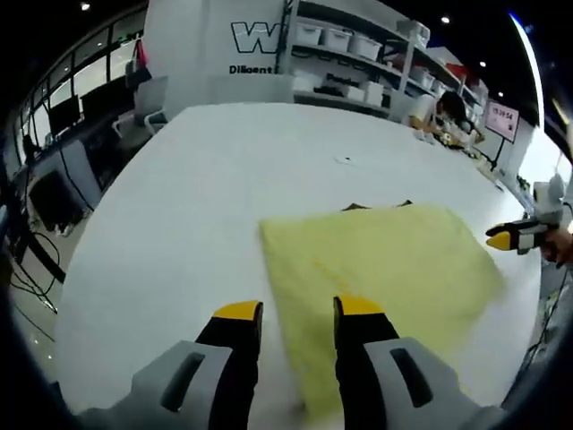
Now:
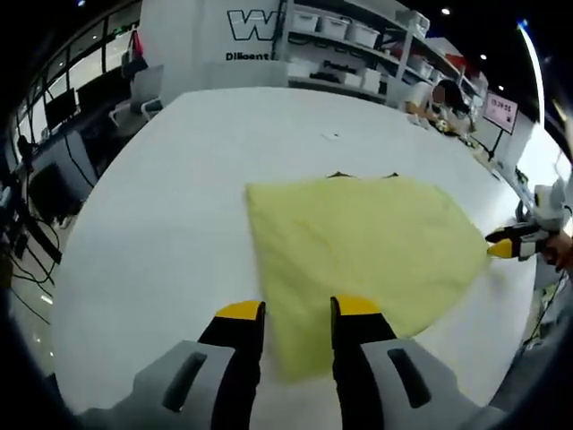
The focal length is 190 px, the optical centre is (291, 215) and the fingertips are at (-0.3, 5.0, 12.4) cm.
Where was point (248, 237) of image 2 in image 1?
[264, 281]
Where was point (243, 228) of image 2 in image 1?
[257, 271]
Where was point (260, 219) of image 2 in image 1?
[275, 261]
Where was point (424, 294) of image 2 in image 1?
[437, 326]
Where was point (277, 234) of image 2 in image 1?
[295, 277]
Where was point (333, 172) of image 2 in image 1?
[348, 204]
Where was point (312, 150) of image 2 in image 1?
[325, 177]
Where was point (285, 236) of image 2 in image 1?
[302, 277]
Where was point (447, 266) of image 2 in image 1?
[459, 295]
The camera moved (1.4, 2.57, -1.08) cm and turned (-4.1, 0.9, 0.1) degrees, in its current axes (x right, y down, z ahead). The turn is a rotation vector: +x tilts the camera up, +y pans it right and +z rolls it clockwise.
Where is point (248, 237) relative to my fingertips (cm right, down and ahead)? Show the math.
Same point in image 1: (264, 281)
Lens distortion: too large to triangulate
Estimated depth ≈ 17.7 cm
Right of the camera ≈ -4.1 cm
Down from the camera ≈ 2.2 cm
Offset = (right, down, depth) − fingertips = (-4.1, 2.2, 17.7) − (-0.3, 5.0, 12.4) = (-3.8, -2.8, 5.3) cm
Between the fingers? no
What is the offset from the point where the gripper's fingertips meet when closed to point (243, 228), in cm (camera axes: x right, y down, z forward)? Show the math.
Same point in image 1: (257, 271)
Lens distortion: small
Corrected for the turn = (257, 271) rotated by (4.1, -0.9, -0.1) degrees = (255, 257)
Disparity in y = 257 − 228 = 29 px
Pixels from centre = 257 − 215 = 42 px
Depth = (focal length × move down − pixels from centre × move ahead) / disparity = (190 × 2.57 − 42 × (-1.08)) / 29 = (488.3 − (-45.36)) / 29 = 533.66 / 29 = 18.4 cm
Right of the camera ≈ -4.8 cm
Down from the camera ≈ 1.4 cm
Offset = (right, down, depth) − fingertips = (-4.8, 1.4, 18.4) − (-0.3, 5.0, 12.4) = (-4.5, -3.6, 6.0) cm
Between the fingers? no
